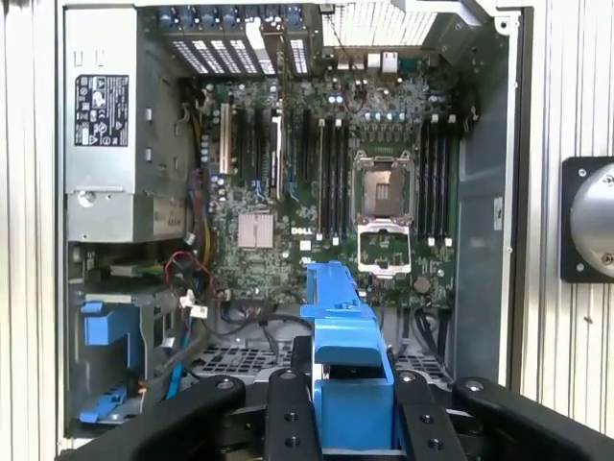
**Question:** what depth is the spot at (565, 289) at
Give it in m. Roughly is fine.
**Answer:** 0.50

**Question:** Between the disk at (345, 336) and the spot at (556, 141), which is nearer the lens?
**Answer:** disk at (345, 336)

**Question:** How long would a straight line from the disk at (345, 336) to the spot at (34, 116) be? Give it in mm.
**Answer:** 601

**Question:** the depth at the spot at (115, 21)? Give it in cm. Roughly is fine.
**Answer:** 34

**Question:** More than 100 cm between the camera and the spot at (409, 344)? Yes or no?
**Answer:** No

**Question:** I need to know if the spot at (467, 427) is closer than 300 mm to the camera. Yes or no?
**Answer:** Yes

